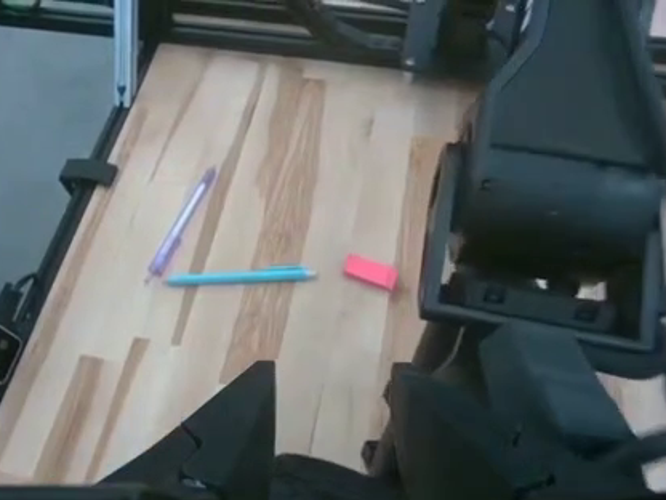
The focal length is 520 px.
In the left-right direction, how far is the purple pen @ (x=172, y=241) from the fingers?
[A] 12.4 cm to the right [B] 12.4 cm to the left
B
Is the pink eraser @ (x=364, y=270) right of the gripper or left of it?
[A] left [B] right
B
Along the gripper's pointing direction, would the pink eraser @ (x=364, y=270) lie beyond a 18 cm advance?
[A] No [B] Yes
B
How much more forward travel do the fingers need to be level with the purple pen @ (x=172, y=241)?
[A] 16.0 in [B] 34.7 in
A
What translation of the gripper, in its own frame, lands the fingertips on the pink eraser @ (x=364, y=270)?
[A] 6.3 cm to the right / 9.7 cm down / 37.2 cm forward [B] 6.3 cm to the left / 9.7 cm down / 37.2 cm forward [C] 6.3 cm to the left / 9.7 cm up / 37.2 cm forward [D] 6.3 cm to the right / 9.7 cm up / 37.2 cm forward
A
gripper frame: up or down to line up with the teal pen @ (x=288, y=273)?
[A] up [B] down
B
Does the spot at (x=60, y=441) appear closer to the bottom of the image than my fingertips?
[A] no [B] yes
B
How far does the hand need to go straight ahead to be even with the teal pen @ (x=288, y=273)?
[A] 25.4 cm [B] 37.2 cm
B
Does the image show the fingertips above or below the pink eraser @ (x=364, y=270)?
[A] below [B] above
A
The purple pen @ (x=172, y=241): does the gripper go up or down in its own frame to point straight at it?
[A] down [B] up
A
